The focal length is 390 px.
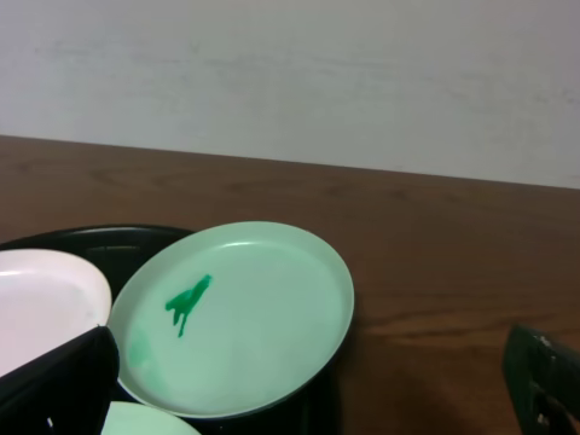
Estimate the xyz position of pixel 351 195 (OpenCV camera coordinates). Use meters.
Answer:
(0.082, -0.030, 0.525)

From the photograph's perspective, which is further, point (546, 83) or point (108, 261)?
point (546, 83)

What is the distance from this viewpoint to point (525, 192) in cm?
54.4

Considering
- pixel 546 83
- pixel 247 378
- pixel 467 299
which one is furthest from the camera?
pixel 546 83

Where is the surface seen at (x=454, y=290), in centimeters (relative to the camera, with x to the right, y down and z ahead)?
(15.6, 6.9, 36.5)

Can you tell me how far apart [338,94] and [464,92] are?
0.168 m

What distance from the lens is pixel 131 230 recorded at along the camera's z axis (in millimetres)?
392

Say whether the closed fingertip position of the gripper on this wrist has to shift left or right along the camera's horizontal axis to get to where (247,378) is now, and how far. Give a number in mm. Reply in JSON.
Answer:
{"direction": "left", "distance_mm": 32}

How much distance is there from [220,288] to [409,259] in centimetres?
19.9

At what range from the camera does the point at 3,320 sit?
314 mm

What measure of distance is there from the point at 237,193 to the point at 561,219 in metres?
0.417

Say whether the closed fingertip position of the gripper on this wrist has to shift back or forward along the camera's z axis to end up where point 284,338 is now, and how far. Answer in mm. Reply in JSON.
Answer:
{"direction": "forward", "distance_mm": 192}

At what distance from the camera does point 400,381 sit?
28.0cm

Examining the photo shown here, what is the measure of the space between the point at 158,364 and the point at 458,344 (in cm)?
23.0

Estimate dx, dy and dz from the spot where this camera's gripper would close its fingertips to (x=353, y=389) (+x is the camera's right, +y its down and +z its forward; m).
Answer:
(0.042, 0.087, 0.179)

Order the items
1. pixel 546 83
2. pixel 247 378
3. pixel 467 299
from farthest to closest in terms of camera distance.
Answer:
pixel 546 83 → pixel 467 299 → pixel 247 378

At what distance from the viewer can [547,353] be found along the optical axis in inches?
3.05

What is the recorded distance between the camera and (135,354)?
11.08 inches

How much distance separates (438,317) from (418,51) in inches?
13.66

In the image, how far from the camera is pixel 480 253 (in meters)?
0.418

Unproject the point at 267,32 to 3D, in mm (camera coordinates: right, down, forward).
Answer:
(-29, -246, 518)

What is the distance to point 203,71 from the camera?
1.825 ft

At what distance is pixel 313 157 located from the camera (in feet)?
1.953

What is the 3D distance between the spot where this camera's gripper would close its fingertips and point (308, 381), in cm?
15.6

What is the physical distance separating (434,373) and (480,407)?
36 mm

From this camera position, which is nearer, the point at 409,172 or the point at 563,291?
the point at 563,291
